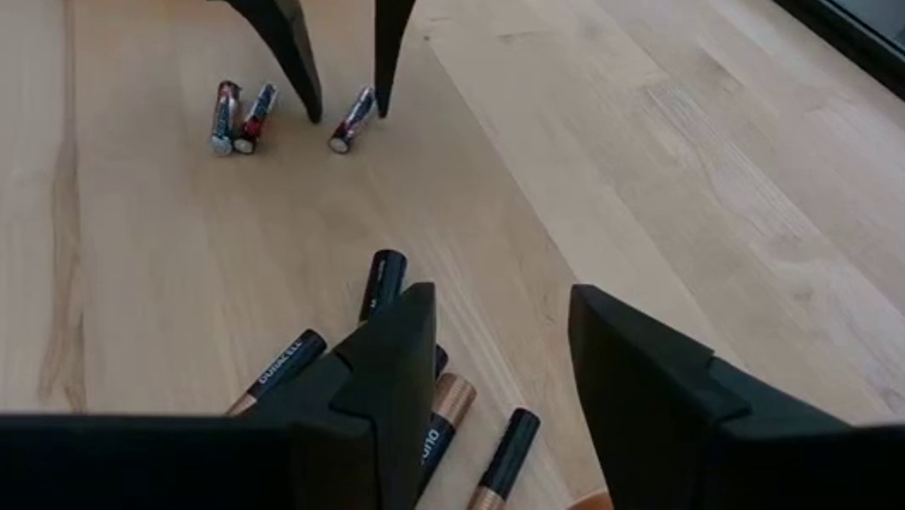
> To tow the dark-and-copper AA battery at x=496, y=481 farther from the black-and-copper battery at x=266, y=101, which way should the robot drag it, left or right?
right
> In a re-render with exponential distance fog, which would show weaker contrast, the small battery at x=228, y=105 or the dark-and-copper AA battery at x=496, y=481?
the small battery
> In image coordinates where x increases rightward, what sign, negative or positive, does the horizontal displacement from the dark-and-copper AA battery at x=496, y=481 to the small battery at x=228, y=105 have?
negative
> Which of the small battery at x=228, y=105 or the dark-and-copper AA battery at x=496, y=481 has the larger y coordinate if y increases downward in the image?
the dark-and-copper AA battery
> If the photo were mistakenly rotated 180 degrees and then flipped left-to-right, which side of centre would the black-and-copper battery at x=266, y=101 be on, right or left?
left
